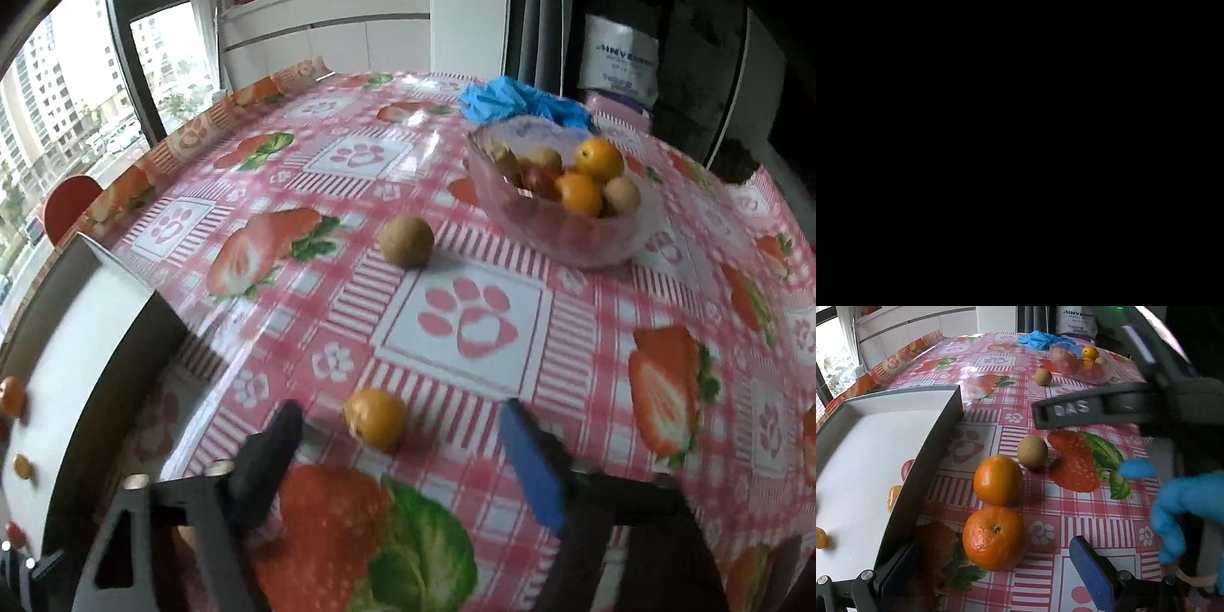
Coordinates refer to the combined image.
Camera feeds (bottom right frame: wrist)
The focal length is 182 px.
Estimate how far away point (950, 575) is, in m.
0.11
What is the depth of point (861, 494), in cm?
13.9
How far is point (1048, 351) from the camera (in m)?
0.35
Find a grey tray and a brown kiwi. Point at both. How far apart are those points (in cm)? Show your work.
Grey tray: pixel (924, 460), depth ≈ 12.9 cm
Brown kiwi: pixel (1033, 451), depth ≈ 13.6 cm
Difference across the image ≈ 8.3 cm
Depth difference = 13.6 − 12.9 = 0.7 cm
Straight-line distance = √(difference across the image² + depth difference²) = √(8.3² + 0.7²) = 8.3 cm
